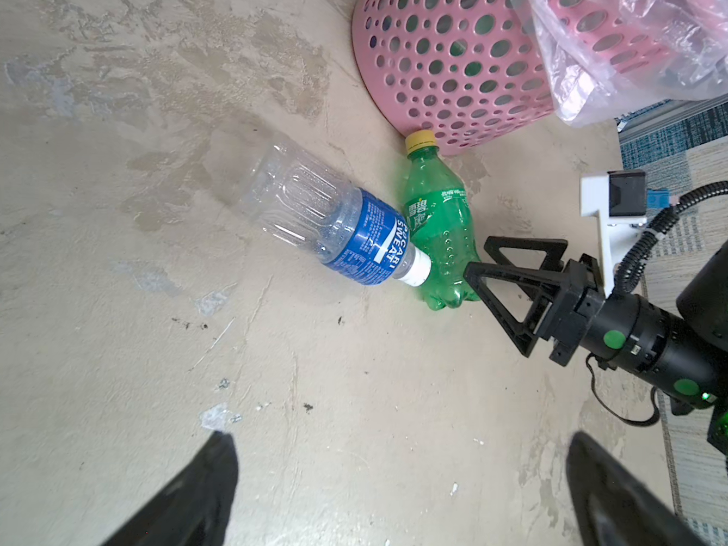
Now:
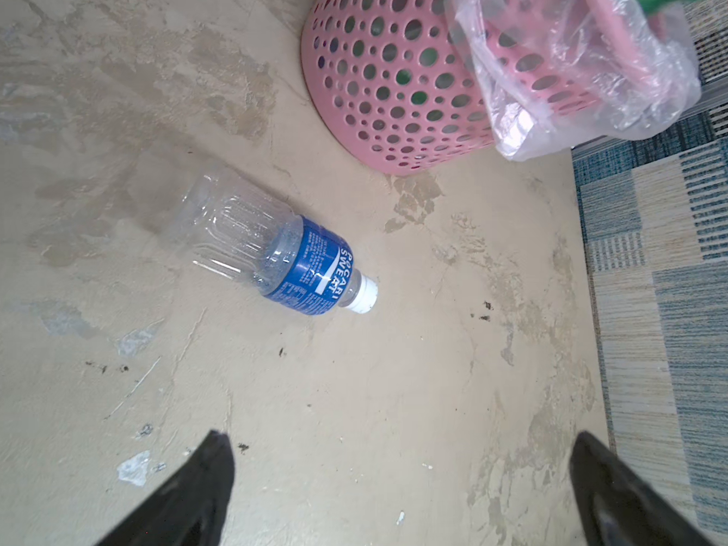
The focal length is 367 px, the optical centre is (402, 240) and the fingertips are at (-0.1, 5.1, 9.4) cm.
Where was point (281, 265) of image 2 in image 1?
[343, 233]
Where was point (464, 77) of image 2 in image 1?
[521, 43]
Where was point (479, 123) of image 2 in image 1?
[534, 91]
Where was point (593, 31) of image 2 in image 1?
out of view
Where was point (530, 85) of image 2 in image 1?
[591, 46]
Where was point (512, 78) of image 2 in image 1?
[574, 39]
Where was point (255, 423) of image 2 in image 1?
[318, 386]
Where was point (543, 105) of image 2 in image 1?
[605, 67]
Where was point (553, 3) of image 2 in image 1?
out of view
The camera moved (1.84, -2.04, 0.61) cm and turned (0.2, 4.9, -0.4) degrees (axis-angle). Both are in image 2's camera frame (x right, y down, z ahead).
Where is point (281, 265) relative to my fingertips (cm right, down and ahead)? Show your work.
In image 1: (343, 233)
Lens distortion: small
Corrected for the turn = (343, 233) rotated by (-0.2, -4.9, 0.4) degrees = (310, 234)
Shift in y = 234 - 265 = -31 px
Pixels from centre = 234 - 240 = -6 px
Depth = (focal length * move down - pixels from centre * move ahead) / shift = (367 * (-2.04) - (-6) * 0.61) / (-31) = (-748.68 - (-3.66)) / (-31) = -745.02 / (-31) = 24.0 cm
Right of the camera = (x - centre x) * depth / focal length = (281 - 402) * 24.0 / 367 = -7.9 cm
Down from the camera = (y - centre y) * depth / focal length = (265 - 240) * 24.0 / 367 = 1.6 cm
Offset = (right, down, depth) - fingertips = (-7.9, 1.6, 24.0) - (-0.1, 5.1, 9.4) = (-7.8, -3.5, 14.6) cm
Between the fingers? no
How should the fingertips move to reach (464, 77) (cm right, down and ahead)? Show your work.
In image 1: (521, 43)
Lens distortion: small, but non-square pixels can throw off triangulation
Estimated depth ~ 25.5 cm
Right of the camera ~ 4.3 cm
Down from the camera ~ -10.6 cm
Offset = (right, down, depth) - fingertips = (4.3, -10.6, 25.5) - (-0.1, 5.1, 9.4) = (4.4, -15.7, 16.1) cm
Between the fingers? no
